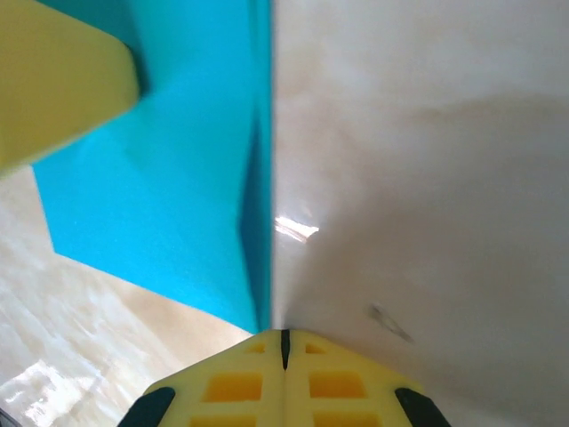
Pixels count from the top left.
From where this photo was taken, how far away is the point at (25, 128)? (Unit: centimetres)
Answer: roughly 6.3 cm
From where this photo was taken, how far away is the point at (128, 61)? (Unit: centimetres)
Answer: roughly 8.2 cm
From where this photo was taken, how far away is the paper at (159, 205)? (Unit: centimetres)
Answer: roughly 10.0 cm
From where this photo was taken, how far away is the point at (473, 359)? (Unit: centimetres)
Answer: roughly 7.2 cm
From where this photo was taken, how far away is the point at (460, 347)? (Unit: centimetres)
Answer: roughly 7.2 cm
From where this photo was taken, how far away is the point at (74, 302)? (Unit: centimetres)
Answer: roughly 14.5 cm
